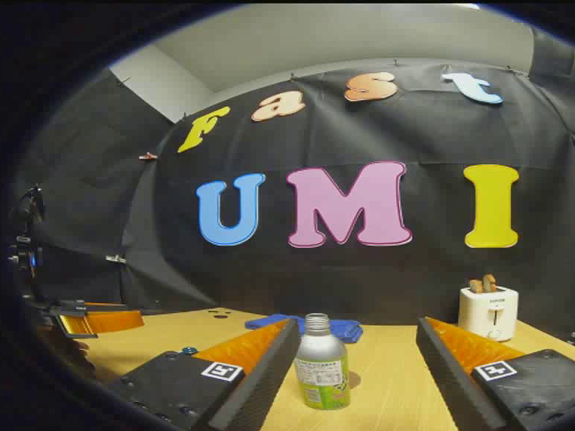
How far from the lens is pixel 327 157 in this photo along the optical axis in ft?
2.80

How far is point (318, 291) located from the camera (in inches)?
30.91

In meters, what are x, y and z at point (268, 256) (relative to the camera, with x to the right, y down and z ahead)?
(-0.071, 0.165, 0.884)

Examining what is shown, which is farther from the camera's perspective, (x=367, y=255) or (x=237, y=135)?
(x=237, y=135)

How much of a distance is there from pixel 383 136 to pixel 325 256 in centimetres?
52.1

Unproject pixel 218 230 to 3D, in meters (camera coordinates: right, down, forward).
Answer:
(-0.293, 0.060, 0.998)

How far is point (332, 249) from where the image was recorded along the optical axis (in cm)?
78.6

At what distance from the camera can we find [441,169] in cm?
67.1

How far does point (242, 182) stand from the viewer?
3.249 ft

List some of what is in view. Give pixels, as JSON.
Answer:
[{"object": "bottle", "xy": [321, 363]}]

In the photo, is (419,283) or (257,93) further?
(257,93)

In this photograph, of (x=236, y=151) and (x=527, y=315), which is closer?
(x=527, y=315)

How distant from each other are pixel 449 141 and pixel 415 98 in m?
0.26

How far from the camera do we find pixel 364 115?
82.8cm

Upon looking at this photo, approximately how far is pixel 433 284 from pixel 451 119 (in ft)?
2.22

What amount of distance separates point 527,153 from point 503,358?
94.8 centimetres

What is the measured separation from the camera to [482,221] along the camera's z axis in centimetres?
58.2

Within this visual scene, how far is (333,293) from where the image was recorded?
0.76m
